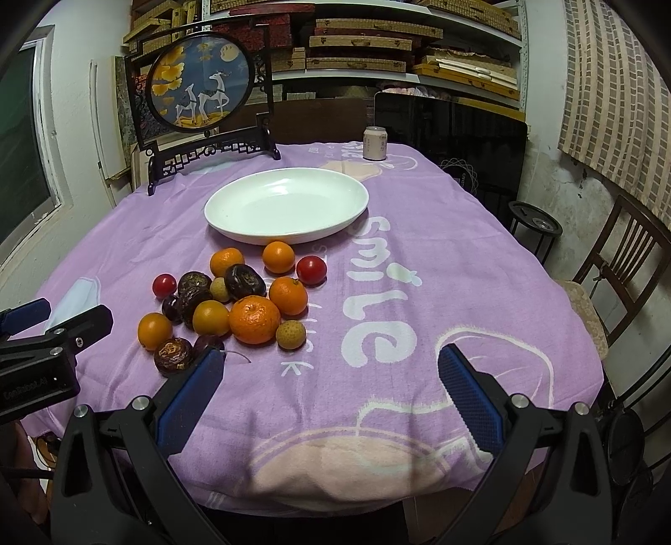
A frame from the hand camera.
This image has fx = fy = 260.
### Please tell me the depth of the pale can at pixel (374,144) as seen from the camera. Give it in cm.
approximately 61.0 cm

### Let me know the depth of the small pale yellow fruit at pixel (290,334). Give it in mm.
approximately 204 mm

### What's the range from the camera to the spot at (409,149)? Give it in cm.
approximately 72.7 cm

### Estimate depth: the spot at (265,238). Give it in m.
approximately 0.292 m

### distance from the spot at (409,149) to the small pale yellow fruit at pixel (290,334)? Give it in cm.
approximately 74.0 cm

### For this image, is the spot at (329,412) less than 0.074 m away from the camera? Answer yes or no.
no

